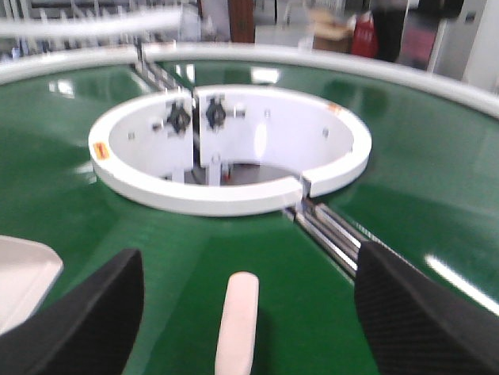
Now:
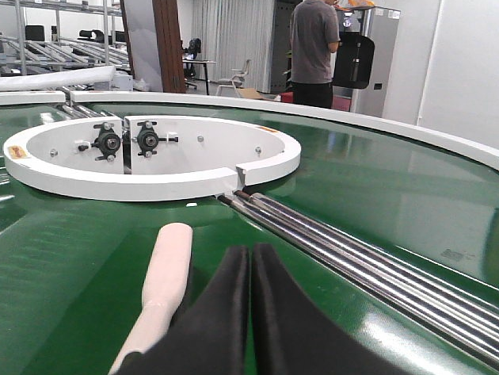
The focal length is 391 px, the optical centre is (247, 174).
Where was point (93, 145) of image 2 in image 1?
[165, 123]
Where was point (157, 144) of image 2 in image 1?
[224, 120]
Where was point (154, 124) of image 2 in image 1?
[222, 99]
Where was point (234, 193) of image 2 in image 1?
[299, 202]
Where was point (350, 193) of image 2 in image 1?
[419, 208]
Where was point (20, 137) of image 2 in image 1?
[102, 127]
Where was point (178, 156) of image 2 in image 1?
[245, 130]
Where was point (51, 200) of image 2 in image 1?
[133, 209]
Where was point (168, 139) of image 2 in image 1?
[235, 114]
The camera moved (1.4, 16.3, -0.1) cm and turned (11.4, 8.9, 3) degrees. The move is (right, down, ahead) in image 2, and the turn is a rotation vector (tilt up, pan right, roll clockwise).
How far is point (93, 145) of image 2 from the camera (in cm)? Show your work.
Same point in image 1: (165, 123)
Lens distortion: small
With the camera's turn undone = (165, 123) rotated by (-11.4, -8.9, -3) degrees = (99, 207)
Parallax in y = 207 - 145 = 62 px
Pixels from centre = 207 - 174 = 33 px
Depth = (focal length · move down - pixels from centre · move ahead) / parallax = (391 · 16.3 - 33 · (-0.1)) / 62 = (6373.3 - (-3.3)) / 62 = 6376.6 / 62 = 102.8 cm
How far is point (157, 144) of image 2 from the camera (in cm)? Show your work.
Same point in image 1: (224, 120)
Lens distortion: small
With the camera's turn undone = (224, 120) rotated by (-11.4, -8.9, -3) degrees = (161, 201)
Parallax in y = 201 - 144 = 57 px
Pixels from centre = 201 - 174 = 27 px
Depth = (focal length · move down - pixels from centre · move ahead) / parallax = (391 · 16.3 - 27 · (-0.1)) / 57 = (6373.3 - (-2.7)) / 57 = 6376 / 57 = 111.9 cm
